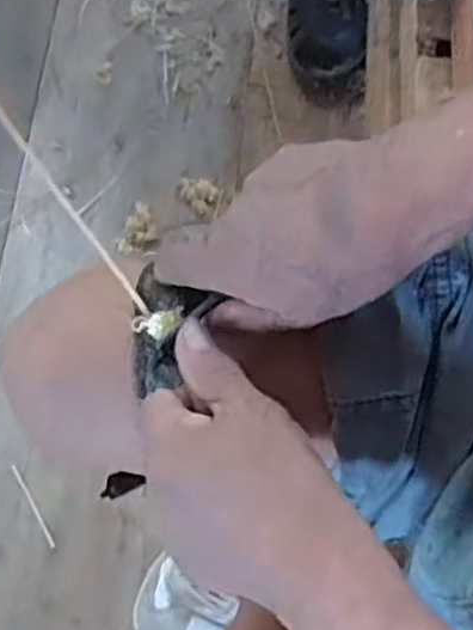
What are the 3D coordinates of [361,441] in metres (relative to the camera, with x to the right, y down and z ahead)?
(0.059, 0.059, 0.364)

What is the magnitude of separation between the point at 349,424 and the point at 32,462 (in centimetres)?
48.3

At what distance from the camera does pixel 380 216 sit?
0.31 metres

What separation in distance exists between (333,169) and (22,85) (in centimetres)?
64.5

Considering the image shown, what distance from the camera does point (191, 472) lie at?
309 millimetres

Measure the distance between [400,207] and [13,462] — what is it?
0.56 meters

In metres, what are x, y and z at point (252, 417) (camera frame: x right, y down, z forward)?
(0.006, 0.042, 0.316)

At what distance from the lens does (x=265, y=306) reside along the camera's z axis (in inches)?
13.36

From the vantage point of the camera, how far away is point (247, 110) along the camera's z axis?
0.88m

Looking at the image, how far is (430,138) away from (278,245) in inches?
3.03

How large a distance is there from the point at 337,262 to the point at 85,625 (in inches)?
21.27

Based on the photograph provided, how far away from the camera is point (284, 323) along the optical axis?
339 millimetres

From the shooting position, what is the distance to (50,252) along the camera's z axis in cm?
81.3

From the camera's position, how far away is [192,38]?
0.90 m

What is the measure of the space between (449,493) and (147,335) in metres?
0.16

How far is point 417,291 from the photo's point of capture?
357 millimetres

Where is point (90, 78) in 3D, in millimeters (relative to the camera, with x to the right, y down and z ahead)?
(-173, -280, 868)

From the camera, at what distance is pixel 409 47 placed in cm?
68.5
